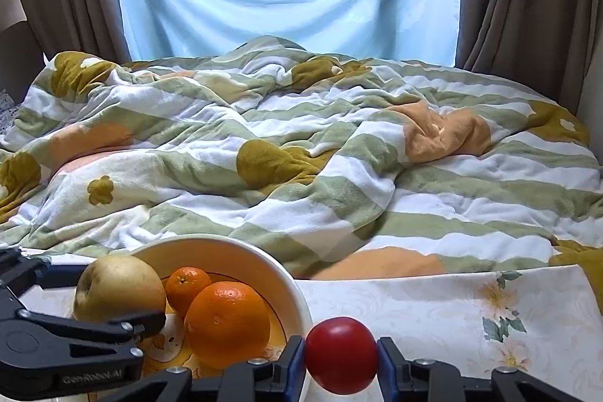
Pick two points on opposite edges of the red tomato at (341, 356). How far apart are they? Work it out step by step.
Real size ≈ 2.9 cm
Endpoints: (341, 317), (341, 395)
Apparent size = 395 - 317 = 78 px
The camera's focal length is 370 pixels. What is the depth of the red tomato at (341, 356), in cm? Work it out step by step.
Depth = focal length · real size / apparent size = 370 · 2.9 / 78 = 13.8 cm
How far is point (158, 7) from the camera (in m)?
1.099
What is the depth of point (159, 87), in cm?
74.5
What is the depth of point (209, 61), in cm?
99.3
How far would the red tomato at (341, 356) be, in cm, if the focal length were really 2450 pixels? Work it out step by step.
Depth = focal length · real size / apparent size = 2450 · 2.9 / 78 = 91.1 cm
